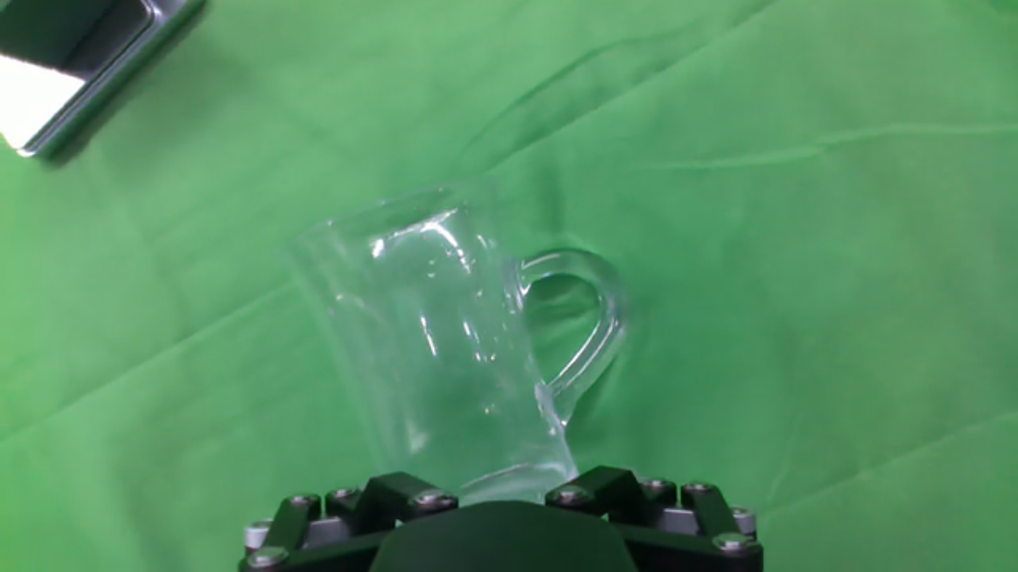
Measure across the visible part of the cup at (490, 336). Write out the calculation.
Physical span ≈ 13.3 cm
Opposite edges: (351, 396), (619, 281)
Span in pixels = sqrt((619 - 351)^2 + (396 - 281)^2) = 292 px
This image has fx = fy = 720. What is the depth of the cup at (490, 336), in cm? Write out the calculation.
Distance = focal length * physical span / span in pixels = 720 * 13.3 / 292 = 32.8 cm
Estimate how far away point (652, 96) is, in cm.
29.7
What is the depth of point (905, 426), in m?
0.28
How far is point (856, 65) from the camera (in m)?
0.28
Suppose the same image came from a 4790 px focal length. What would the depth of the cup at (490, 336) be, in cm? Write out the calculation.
Distance = focal length * physical span / span in pixels = 4790 * 13.3 / 292 = 218.2 cm
